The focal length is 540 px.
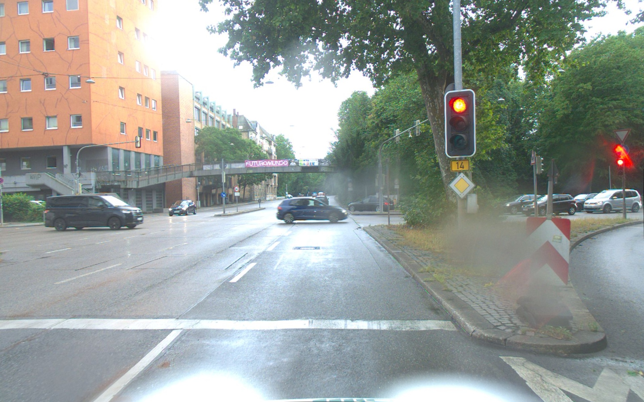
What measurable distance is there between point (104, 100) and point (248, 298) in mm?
57484

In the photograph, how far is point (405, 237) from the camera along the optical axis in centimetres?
1780

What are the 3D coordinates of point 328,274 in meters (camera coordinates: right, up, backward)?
(0.02, -1.44, -10.65)

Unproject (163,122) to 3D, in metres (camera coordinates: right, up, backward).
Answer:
(-24.02, 10.56, -79.21)

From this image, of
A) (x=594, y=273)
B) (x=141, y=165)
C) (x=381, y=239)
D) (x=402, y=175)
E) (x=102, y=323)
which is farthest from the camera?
(x=141, y=165)

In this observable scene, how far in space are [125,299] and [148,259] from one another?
599cm

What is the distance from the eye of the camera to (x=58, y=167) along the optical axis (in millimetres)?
60751

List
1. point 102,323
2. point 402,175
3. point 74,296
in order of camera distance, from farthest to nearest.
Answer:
point 402,175 > point 74,296 > point 102,323

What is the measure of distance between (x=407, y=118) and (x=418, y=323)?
50.7m

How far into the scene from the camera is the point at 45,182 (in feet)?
180

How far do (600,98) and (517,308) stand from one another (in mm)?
57429

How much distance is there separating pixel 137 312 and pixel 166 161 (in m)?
75.3

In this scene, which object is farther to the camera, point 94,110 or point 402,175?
point 402,175

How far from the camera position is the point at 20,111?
5795cm

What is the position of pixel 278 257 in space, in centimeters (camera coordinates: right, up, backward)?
(-124, -144, -1366)

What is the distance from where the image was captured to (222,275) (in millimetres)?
10636

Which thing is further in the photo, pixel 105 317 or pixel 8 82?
pixel 8 82

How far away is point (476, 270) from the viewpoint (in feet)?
32.6

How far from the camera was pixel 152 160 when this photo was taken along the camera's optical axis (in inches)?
2780

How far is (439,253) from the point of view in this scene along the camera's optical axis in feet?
42.4

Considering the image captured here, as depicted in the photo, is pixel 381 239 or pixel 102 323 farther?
pixel 381 239

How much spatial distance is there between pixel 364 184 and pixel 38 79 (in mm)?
36821

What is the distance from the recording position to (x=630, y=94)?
56.1 meters
